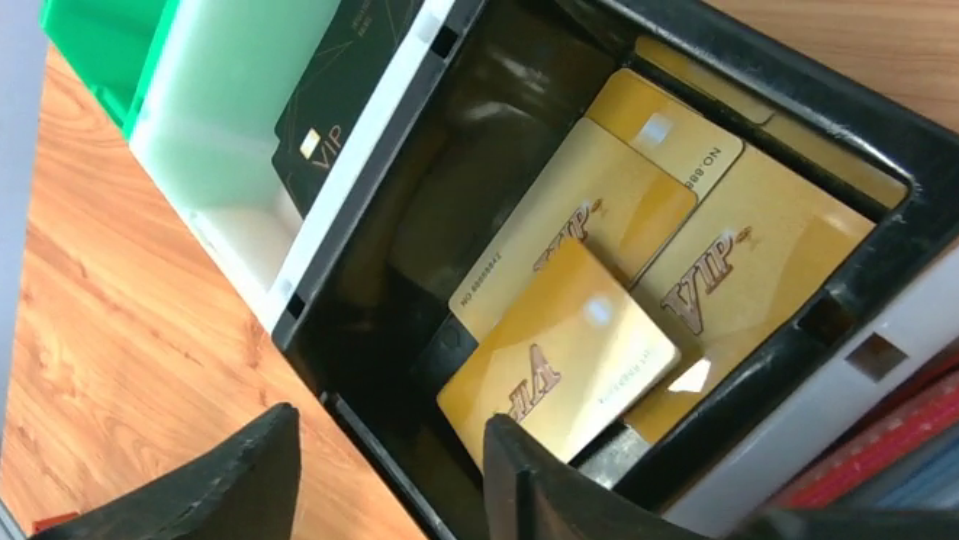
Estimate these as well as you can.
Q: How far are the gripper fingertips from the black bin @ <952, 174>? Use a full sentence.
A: From the fingertips, the distance to the black bin @ <952, 174> comes to 115mm.
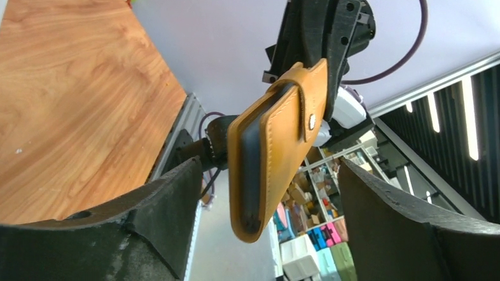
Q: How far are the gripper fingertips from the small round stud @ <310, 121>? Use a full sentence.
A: From the fingertips, the distance to the small round stud @ <310, 121> comes to 34mm.
